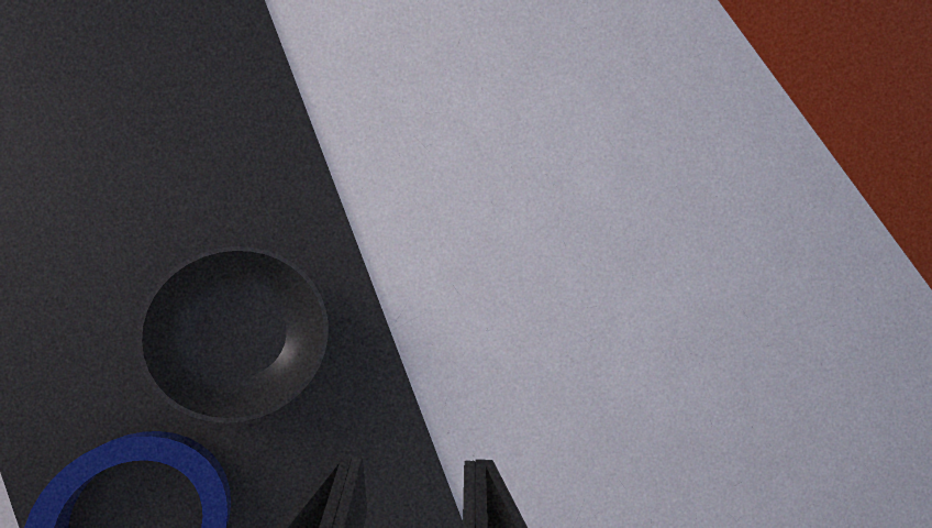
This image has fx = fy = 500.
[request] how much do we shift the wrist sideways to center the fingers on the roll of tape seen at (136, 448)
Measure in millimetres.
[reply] left by 191 millimeters
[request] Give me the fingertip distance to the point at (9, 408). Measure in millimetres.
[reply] 337 millimeters
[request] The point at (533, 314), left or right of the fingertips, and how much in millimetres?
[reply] right by 67 millimeters
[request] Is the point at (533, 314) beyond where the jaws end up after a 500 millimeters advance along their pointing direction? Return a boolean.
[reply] false
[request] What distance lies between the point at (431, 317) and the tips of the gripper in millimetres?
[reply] 304 millimeters
